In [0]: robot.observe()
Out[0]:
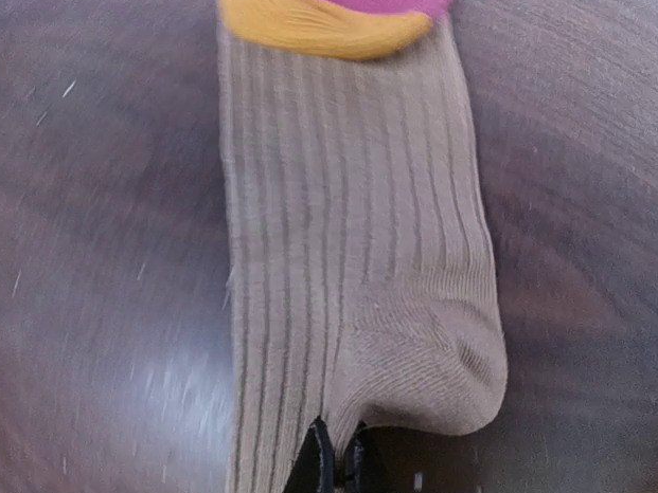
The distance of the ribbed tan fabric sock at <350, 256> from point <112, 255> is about 9 cm.
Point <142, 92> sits 12 cm from the camera.
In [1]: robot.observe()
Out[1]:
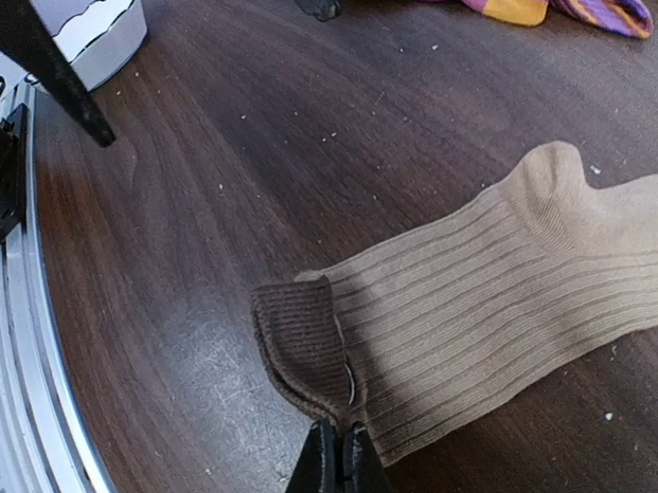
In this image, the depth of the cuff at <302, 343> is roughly 11 cm.
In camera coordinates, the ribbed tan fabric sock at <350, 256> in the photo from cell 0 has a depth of 11 cm.
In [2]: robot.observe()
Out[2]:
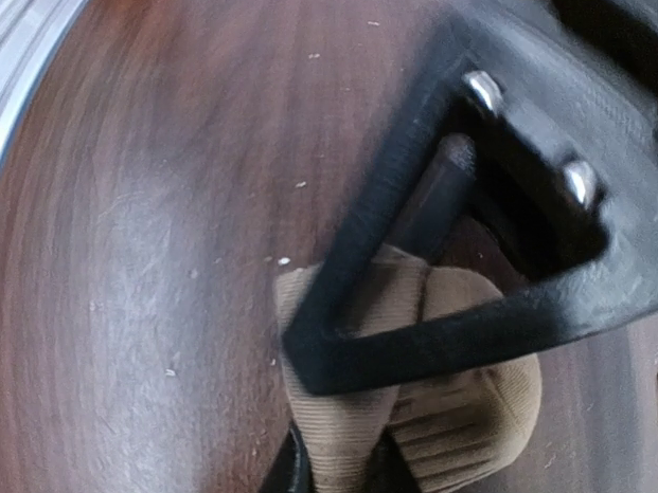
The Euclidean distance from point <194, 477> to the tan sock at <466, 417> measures 9 cm.
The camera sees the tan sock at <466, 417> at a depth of 10 cm.
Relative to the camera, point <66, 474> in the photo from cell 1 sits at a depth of 13 cm.
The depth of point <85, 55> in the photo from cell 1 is 22 cm.
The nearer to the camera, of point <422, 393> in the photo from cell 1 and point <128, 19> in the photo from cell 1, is point <422, 393> in the photo from cell 1.
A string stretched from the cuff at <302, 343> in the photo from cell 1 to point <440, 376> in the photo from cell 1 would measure 6 cm.
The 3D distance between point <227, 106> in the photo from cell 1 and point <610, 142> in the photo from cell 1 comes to 23 cm.
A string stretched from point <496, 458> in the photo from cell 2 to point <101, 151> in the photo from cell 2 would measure 18 cm.
